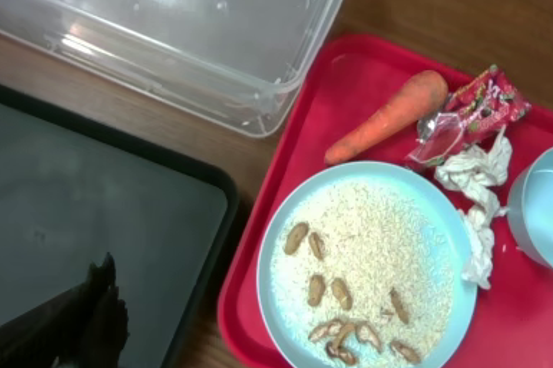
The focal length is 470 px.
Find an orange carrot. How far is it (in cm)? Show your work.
Position in the image: (420, 96)
Opposite edges: (329, 147), (445, 81)
Size in pixels = sqrt((445 - 329)^2 + (147 - 81)^2) = 133 px
Actual size: about 11.9 cm
Distance from the camera = focal length * actual size / size in pixels = 470 * 11.9 / 133 = 42.1 cm
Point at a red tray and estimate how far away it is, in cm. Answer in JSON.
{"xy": [512, 358], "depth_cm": 40.4}
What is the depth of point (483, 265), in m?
0.39
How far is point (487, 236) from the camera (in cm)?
40.1
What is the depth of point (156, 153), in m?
0.38
